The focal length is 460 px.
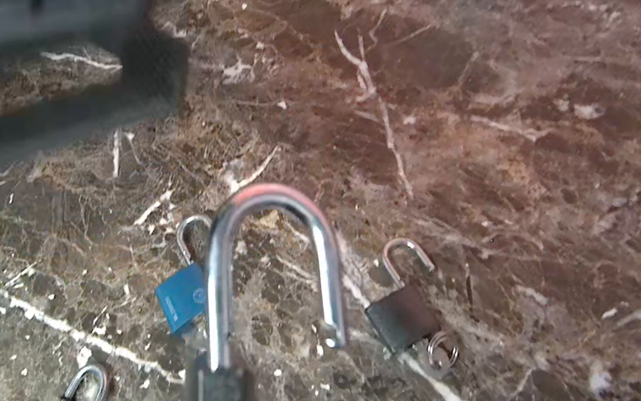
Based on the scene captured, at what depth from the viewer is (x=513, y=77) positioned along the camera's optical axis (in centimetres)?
37.4

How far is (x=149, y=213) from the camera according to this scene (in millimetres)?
350

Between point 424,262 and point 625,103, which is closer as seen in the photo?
point 424,262

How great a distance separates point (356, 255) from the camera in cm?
31.8

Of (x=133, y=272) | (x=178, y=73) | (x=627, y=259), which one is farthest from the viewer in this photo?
(x=133, y=272)

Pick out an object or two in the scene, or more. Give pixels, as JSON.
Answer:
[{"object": "key ring", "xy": [441, 355]}]

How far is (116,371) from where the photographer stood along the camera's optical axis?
0.292 meters

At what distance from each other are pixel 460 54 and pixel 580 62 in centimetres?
7.7

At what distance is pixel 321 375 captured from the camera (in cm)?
28.3

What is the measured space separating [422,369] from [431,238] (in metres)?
0.077

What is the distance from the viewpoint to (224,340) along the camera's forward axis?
73 millimetres

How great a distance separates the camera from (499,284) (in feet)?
0.992

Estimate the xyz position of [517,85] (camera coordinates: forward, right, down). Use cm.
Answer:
(36.9, 13.5, -7.7)

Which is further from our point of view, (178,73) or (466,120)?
(466,120)

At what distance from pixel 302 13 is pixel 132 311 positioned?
0.971ft

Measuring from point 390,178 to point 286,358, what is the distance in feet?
0.452

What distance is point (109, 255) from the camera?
335 millimetres

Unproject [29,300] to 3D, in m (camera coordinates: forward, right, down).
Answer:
(0.322, -0.230, 0.075)
